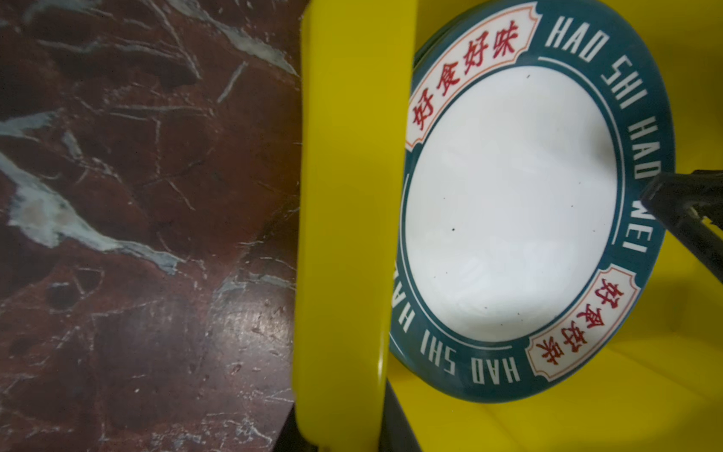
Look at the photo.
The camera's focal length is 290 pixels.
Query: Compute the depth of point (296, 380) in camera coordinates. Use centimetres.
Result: approx. 6.3cm
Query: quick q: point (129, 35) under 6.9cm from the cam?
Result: no
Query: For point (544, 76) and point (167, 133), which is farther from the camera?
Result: point (544, 76)
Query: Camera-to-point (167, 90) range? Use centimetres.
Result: approx. 12.1cm
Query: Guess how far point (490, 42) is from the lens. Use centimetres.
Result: approx. 13.2cm
